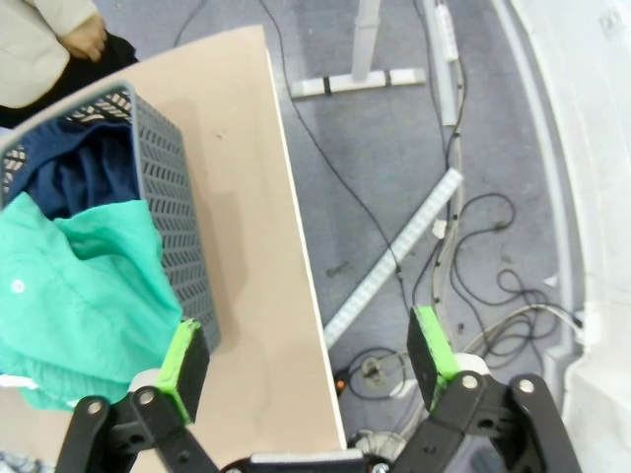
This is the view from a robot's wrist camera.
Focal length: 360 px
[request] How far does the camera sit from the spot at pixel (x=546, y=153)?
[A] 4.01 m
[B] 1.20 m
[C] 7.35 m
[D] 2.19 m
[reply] B
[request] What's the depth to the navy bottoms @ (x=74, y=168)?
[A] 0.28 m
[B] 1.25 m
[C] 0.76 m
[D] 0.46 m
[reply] A
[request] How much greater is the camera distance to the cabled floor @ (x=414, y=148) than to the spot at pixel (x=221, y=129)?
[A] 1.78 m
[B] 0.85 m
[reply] B
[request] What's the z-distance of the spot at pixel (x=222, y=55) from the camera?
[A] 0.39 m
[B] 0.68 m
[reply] A
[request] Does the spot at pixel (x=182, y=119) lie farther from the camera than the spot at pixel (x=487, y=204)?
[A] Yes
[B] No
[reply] B
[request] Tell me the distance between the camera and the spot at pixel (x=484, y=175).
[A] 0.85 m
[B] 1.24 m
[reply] B
